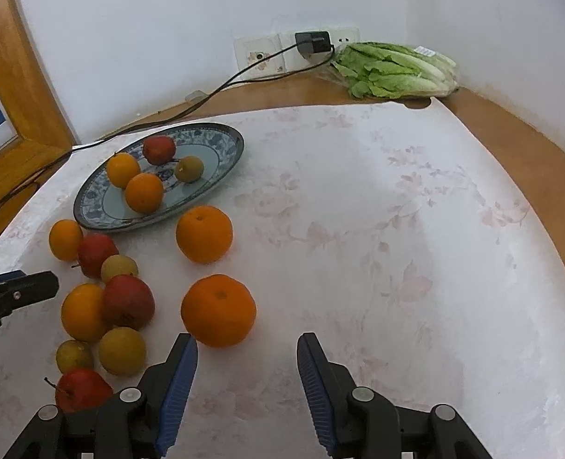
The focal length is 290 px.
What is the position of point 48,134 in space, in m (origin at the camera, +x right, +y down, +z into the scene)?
(-0.405, -0.191, 0.366)

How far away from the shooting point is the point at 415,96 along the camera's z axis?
35.3 centimetres

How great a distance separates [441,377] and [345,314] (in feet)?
0.198

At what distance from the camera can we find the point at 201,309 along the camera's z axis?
12.0 centimetres

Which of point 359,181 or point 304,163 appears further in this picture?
point 304,163

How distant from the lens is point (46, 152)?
38.1cm

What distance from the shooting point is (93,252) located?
16.1cm

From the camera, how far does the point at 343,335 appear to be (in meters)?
0.133

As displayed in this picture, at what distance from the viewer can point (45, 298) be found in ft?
0.449

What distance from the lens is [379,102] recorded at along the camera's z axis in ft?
1.167

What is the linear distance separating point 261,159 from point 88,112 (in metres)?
0.381

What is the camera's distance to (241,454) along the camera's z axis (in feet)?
0.309

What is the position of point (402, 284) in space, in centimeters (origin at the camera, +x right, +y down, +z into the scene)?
(6.7, 2.9, 14.9)

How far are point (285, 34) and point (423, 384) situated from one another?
22.21 inches

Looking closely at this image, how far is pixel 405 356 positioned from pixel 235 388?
0.083 meters

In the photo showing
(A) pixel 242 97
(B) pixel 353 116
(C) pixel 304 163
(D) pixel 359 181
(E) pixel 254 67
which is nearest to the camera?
(D) pixel 359 181

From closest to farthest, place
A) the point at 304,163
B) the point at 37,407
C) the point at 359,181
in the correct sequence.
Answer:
the point at 37,407, the point at 359,181, the point at 304,163

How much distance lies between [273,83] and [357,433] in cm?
51.1

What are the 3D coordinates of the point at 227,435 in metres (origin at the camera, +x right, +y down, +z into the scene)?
(-0.022, 0.090, 0.101)

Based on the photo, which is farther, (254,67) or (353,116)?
(254,67)

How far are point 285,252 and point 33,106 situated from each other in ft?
1.660

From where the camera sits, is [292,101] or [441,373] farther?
[292,101]

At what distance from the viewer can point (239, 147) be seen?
0.809 feet
